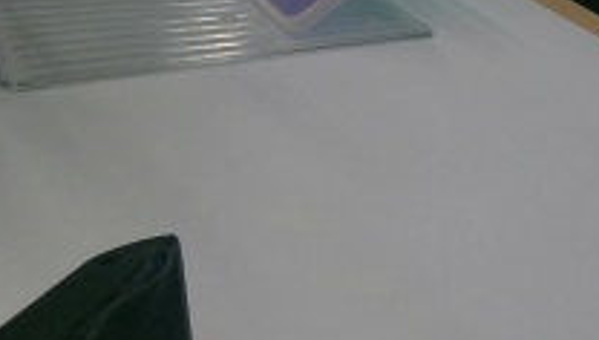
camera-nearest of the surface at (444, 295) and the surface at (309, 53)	the surface at (444, 295)
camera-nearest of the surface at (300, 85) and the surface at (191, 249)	the surface at (191, 249)
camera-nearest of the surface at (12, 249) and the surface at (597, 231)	the surface at (12, 249)
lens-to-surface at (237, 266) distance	23.0 centimeters
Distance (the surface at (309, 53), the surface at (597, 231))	19.1 centimeters
